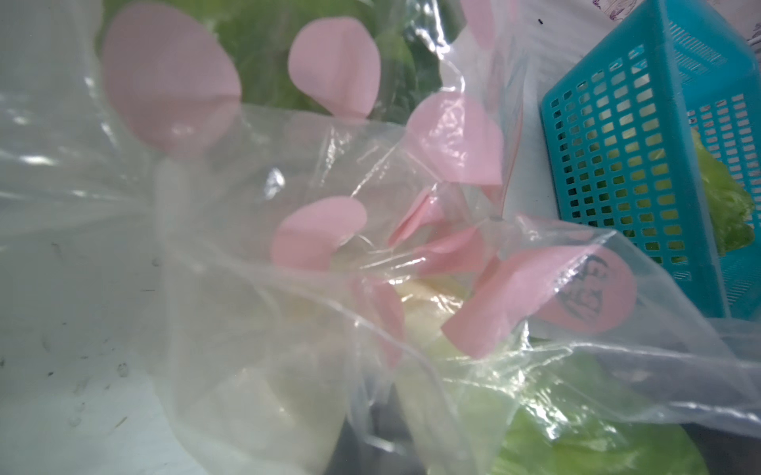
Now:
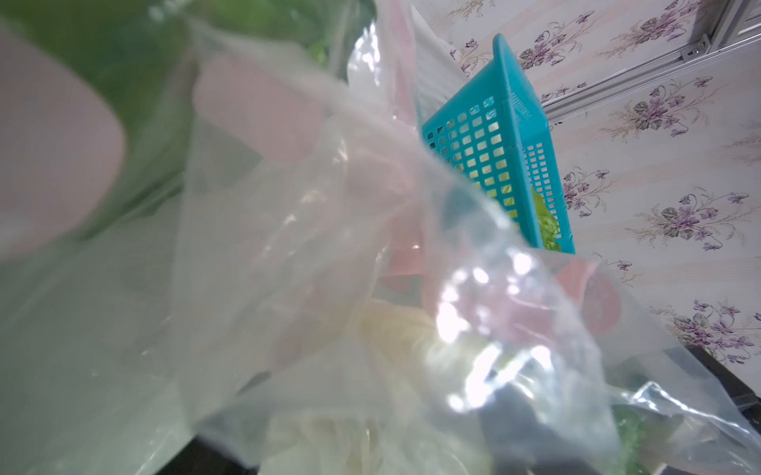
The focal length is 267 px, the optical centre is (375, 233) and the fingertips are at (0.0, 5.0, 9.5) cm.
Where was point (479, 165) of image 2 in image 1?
[619, 131]
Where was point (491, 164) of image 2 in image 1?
[638, 132]
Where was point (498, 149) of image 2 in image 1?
[648, 107]
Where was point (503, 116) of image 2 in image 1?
[657, 65]
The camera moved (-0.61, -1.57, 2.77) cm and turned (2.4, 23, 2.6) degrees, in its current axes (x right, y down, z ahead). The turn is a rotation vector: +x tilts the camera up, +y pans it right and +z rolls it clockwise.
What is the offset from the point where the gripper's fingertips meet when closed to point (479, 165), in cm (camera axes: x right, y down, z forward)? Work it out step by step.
Same point in image 1: (619, 131)
Lens distortion: small
With the camera's turn undone = (619, 131) rotated by (-2.4, -23, -2.6) degrees = (464, 158)
Parallax in x = 464 − 479 = -15 px
Pixels from centre = 464 − 375 = 89 px
Depth = (focal length × move right − pixels from centre × move ahead) / parallax = (267 × (-0.61) − 89 × 2.77) / (-15) = (-162.87 − 246.53) / (-15) = -409.4 / (-15) = 27.3 cm
Right of the camera ≈ 10.6 cm
Down from the camera ≈ -6.5 cm
Offset = (right, down, depth) − fingertips = (10.6, -6.5, 27.3) − (0.0, 5.0, 9.5) = (10.6, -11.5, 17.8) cm
Between the fingers? no
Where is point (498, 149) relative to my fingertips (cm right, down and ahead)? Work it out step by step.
Same point in image 1: (648, 107)
Lens distortion: small
With the camera's turn undone = (648, 107) rotated by (-2.4, -23, -2.6) degrees = (480, 141)
Parallax in x = 480 − 498 = -18 px
Pixels from centre = 480 − 375 = 105 px
Depth = (focal length × move right − pixels from centre × move ahead) / parallax = (267 × (-0.61) − 105 × 2.77) / (-18) = (-162.87 − 290.85) / (-18) = -453.72 / (-18) = 25.2 cm
Right of the camera ≈ 11.6 cm
Down from the camera ≈ -7.5 cm
Offset = (right, down, depth) − fingertips = (11.6, -7.5, 25.2) − (0.0, 5.0, 9.5) = (11.6, -12.5, 15.7) cm
Between the fingers? no
